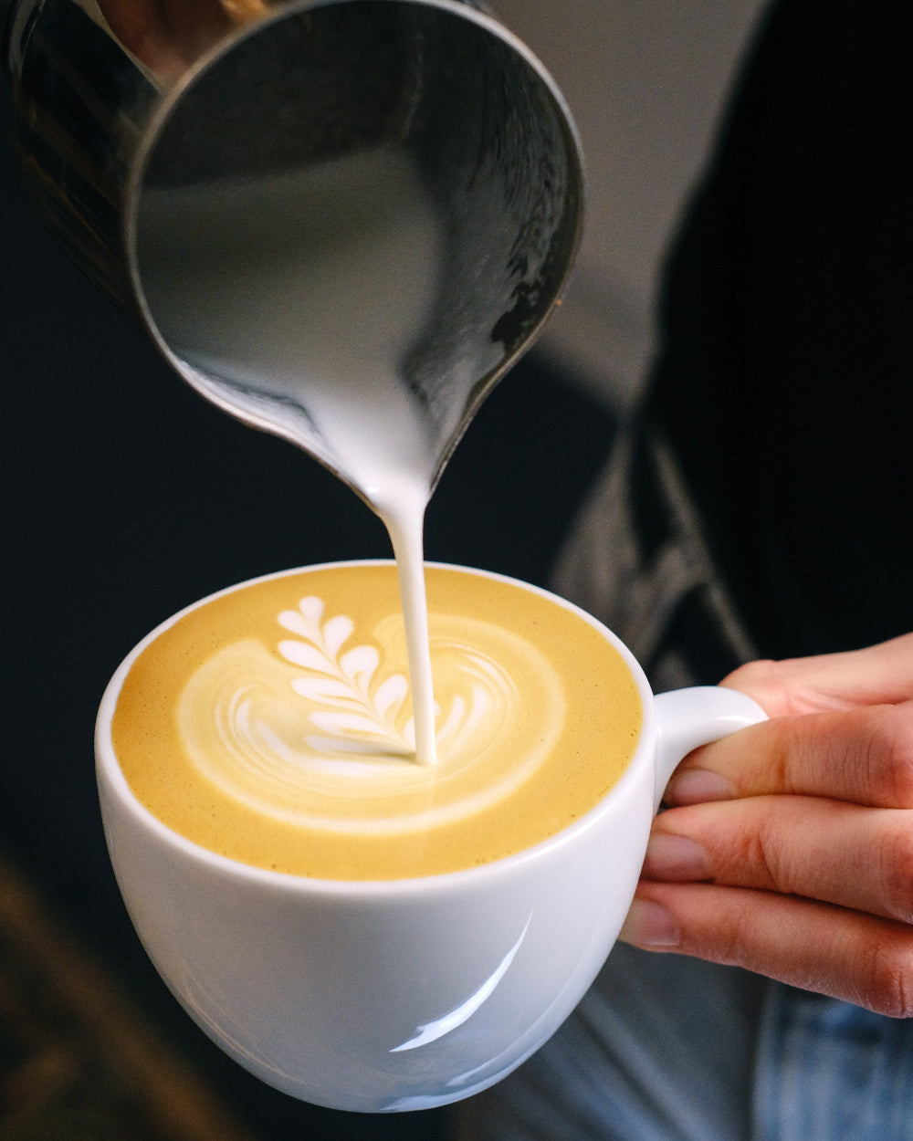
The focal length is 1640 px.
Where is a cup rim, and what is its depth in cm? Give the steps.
Location: (369, 888)
Endpoints: (99, 769), (652, 751)
Span in the image = √((652 − 99)² + (769 − 751)²) = 553 px
Actual span ≈ 9.8 cm
Depth = focal length × actual span / span in the image = 1640 × 9.8 / 553 = 29.1 cm
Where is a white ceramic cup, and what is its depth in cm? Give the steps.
Location: (402, 936)
Endpoints: (169, 982), (762, 717)
Span in the image = √((762 − 169)² + (982 − 717)²) = 650 px
Actual span ≈ 11.7 cm
Depth = focal length × actual span / span in the image = 1640 × 11.7 / 650 = 29.5 cm
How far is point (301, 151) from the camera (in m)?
0.296
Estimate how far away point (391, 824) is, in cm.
30.1
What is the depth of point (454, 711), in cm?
33.7
